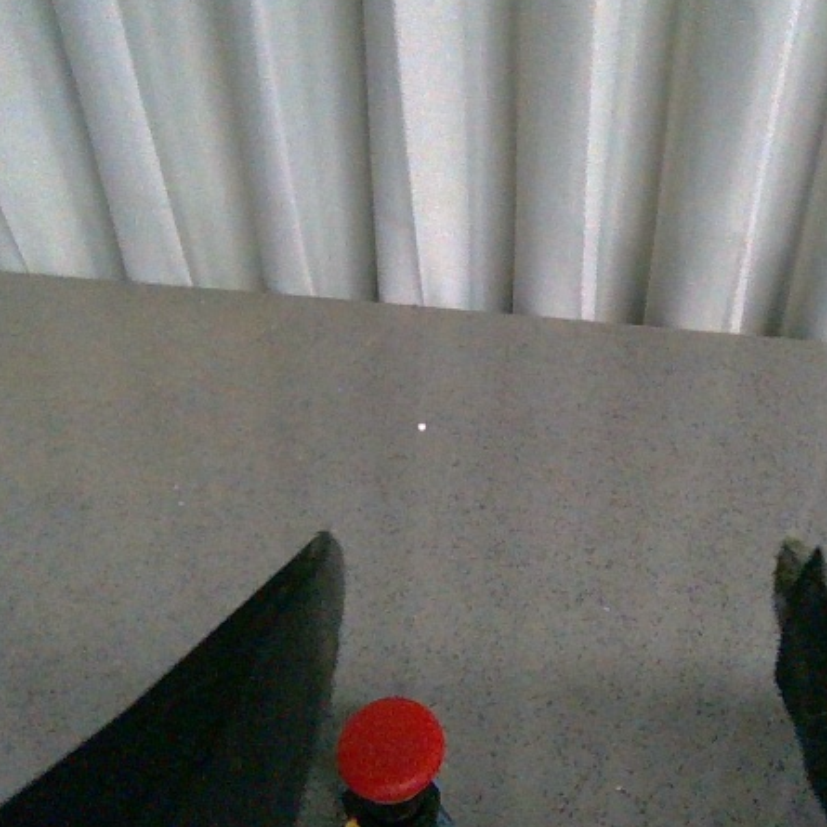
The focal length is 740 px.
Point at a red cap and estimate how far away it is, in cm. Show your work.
Position in the image: (394, 740)
Edges: (366, 798), (415, 700)
Size in the image = sqrt((415 - 366)^2 + (798 - 700)^2) = 110 px
Real size: about 3.7 cm
Depth = focal length * real size / size in the image = 740 * 3.7 / 110 = 24.9 cm
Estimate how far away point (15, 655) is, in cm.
37.5
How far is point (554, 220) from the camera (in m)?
0.667
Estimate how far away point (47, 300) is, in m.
0.756
